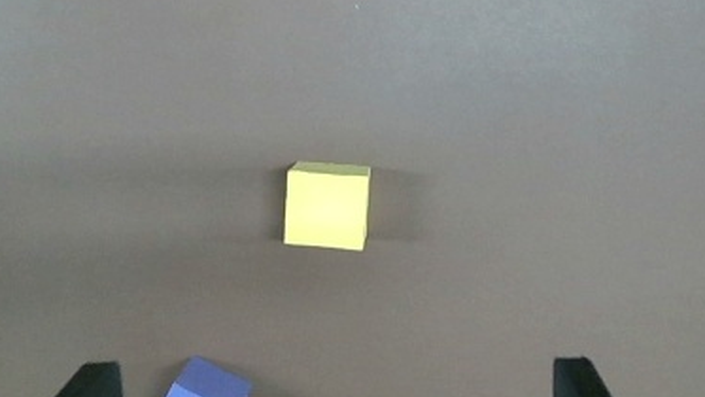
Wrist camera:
how much further does the gripper need to advance to be level with the yellow cube @ (327, 193)
Use m. Leave out the unit.
0.408
how much to nudge the hand left or right for the yellow cube @ (327, 193)
Use m. Leave out the unit. Count right as positive.
-0.033
